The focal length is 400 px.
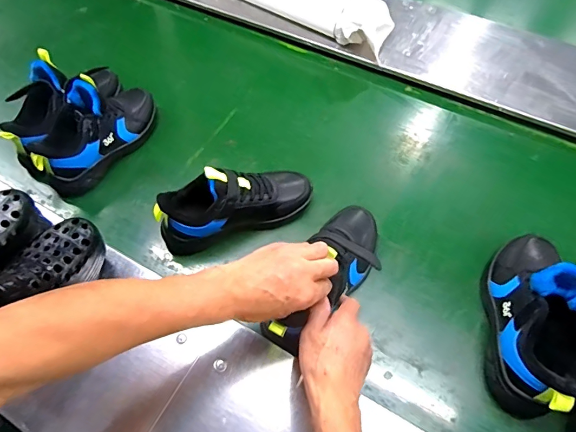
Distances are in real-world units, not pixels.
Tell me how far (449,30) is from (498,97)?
196mm

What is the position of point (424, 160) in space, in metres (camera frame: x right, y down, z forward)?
(0.238, -0.097, 0.721)

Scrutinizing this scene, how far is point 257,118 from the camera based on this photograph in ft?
2.420

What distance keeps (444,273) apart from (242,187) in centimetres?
32.4

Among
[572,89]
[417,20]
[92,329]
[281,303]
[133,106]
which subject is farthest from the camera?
[417,20]

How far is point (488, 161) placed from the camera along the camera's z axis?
2.386ft

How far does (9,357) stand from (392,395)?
0.440 metres

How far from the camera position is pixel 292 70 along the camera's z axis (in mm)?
805

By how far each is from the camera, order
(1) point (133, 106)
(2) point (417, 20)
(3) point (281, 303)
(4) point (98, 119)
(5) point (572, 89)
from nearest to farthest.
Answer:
(3) point (281, 303) → (4) point (98, 119) → (1) point (133, 106) → (5) point (572, 89) → (2) point (417, 20)

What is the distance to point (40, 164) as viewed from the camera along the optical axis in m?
0.583

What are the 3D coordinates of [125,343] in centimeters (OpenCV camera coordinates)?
(-14.2, 11.1, 33.8)

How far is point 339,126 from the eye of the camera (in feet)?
2.469

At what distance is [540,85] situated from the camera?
78.4 cm

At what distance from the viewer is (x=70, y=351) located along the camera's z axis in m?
0.300

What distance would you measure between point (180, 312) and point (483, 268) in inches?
18.14

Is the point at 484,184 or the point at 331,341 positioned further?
the point at 484,184

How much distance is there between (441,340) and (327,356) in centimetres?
22.0

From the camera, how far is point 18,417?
44.9cm

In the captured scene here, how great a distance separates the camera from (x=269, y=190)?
592 millimetres

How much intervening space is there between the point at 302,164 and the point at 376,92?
0.230 metres

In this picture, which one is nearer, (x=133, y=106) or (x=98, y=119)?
(x=98, y=119)

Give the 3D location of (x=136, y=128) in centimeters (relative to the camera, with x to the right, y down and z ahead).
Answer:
(-26.8, -15.4, 68.4)

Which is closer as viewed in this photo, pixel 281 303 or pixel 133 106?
pixel 281 303
